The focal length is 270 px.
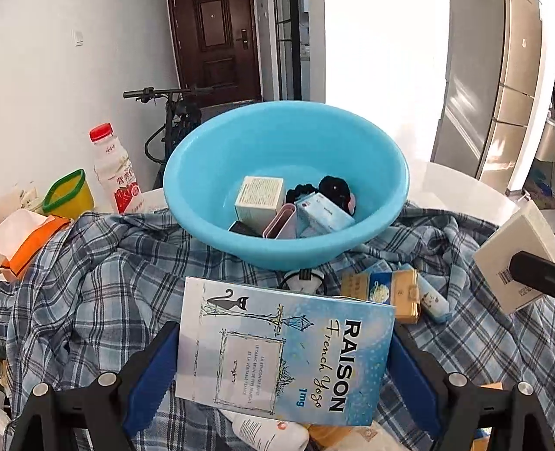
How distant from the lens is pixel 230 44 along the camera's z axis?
3220mm

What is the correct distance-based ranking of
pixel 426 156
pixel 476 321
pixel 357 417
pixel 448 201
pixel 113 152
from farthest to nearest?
pixel 426 156 → pixel 448 201 → pixel 113 152 → pixel 476 321 → pixel 357 417

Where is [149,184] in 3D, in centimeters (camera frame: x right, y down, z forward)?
(-97.5, -33.0, 186.8)

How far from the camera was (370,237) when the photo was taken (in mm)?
236

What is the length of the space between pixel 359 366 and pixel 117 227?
0.343 m

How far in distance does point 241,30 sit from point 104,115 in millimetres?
2996

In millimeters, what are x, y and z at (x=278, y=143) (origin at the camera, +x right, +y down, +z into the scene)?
(2, -141, 442)

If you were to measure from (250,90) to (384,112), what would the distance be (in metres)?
2.765

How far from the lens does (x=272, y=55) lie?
2753 millimetres

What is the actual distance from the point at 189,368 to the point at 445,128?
215.2cm

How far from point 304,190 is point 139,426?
39.4 cm

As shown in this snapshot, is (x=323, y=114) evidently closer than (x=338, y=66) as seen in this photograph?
Yes

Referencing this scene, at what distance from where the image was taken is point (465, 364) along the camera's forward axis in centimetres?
21.3

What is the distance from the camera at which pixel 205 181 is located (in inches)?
14.75

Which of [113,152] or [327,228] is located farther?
[113,152]

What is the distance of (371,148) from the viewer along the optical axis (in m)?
0.359

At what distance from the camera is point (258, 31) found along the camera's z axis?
10.260 feet

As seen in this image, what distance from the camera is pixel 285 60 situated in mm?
2495

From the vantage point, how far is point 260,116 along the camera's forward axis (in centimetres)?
41.7

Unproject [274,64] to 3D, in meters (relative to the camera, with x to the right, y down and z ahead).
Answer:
(-0.039, -1.964, 2.814)

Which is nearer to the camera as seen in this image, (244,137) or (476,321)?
(476,321)

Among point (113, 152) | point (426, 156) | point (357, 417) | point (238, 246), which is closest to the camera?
point (357, 417)

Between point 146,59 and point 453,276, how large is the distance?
2642mm
